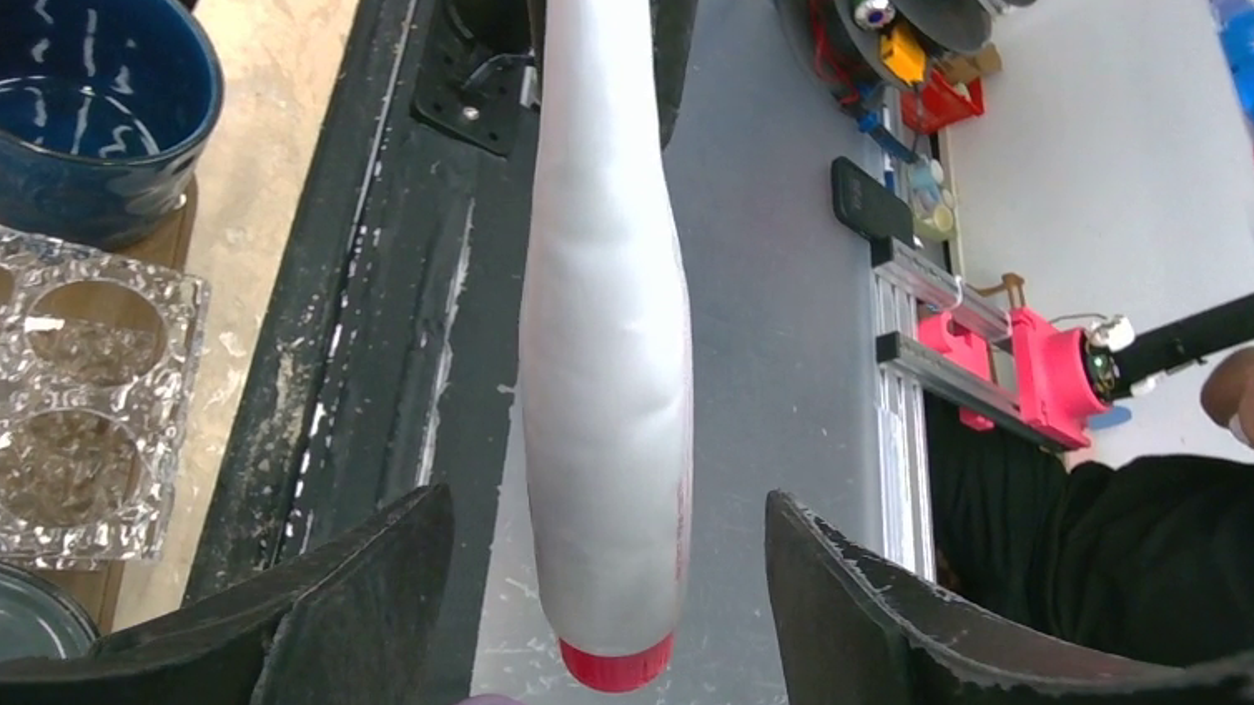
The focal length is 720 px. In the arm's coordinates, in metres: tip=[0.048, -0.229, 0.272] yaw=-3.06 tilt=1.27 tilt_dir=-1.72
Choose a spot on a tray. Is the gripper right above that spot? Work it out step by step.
Tray: pixel (177, 246)
Going straight down, the gripper lands at: (288, 583)
Error right in the picture: about -0.079 m
Error up in the picture: about 0.146 m
Picture right, in the arm's axes = (cos(yaw), sin(yaw)) = (cos(-3.06), sin(-3.06)) = (-0.997, -0.082)
Picture up, in the arm's axes = (-sin(yaw), cos(yaw)) = (0.082, -0.997)
Move = error right * picture right + error up * picture up = -0.079 * (-0.997, -0.082) + 0.146 * (0.082, -0.997) = (0.091, -0.139) m
New position = tip + move = (0.048, -0.229) + (0.091, -0.139) = (0.139, -0.368) m
Length of the move = sqrt(0.091^2 + (-0.139)^2) = 0.166 m
Lined up (within 0.02 m)? 0.166 >= 0.02, so no
